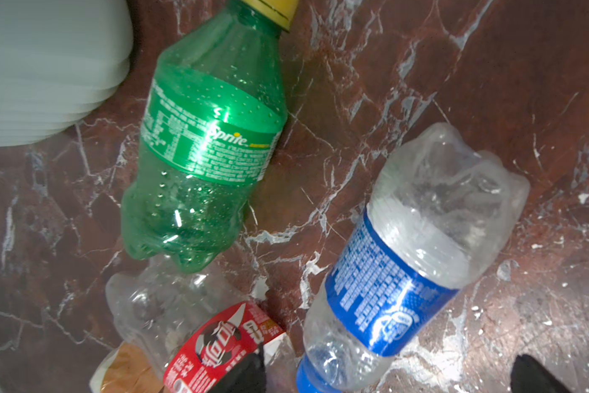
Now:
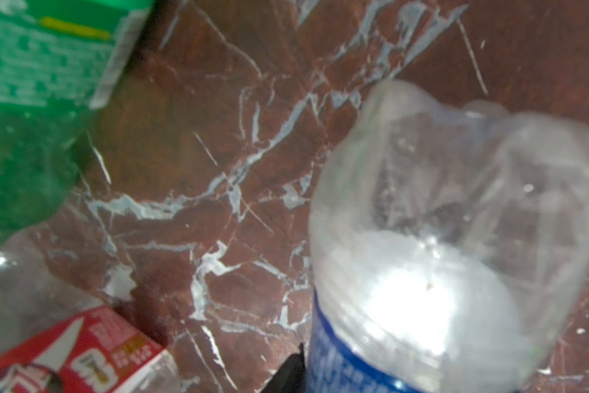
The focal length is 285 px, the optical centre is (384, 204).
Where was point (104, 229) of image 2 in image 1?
[252, 253]
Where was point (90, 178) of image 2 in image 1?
[247, 223]
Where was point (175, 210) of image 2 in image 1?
[290, 235]
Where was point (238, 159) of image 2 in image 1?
[324, 198]
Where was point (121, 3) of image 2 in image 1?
[273, 130]
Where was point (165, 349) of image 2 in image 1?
[285, 332]
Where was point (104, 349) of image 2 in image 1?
[256, 322]
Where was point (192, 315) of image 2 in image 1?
[300, 306]
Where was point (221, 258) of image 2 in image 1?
[317, 263]
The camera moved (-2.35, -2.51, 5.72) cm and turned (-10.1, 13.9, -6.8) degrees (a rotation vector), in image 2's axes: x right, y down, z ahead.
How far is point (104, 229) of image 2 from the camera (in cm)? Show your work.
Same point in image 1: (252, 253)
Lens distortion: small
Without the rotation = (252, 253) rotated by (10.1, -13.9, 6.8) degrees = (155, 183)
Parallax in x = 155 − 104 = 51 px
Pixels from centre = 155 − 384 = -229 px
Depth = (focal length × move right − pixels from centre × move ahead) / parallax = (285 × (-2.35) − (-229) × 5.72) / 51 = (-669.75 − (-1309.88)) / 51 = 640.13 / 51 = 12.6 cm
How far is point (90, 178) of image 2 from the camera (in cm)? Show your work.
Same point in image 1: (247, 223)
Lens distortion: small
Without the rotation = (247, 223) rotated by (10.1, -13.9, 6.8) degrees = (148, 147)
Parallax in x = 148 − 90 = 58 px
Pixels from centre = 148 − 384 = -236 px
Depth = (focal length × move right − pixels from centre × move ahead) / parallax = (285 × (-2.35) − (-236) × 5.72) / 58 = (-669.75 − (-1349.92)) / 58 = 680.17 / 58 = 11.7 cm
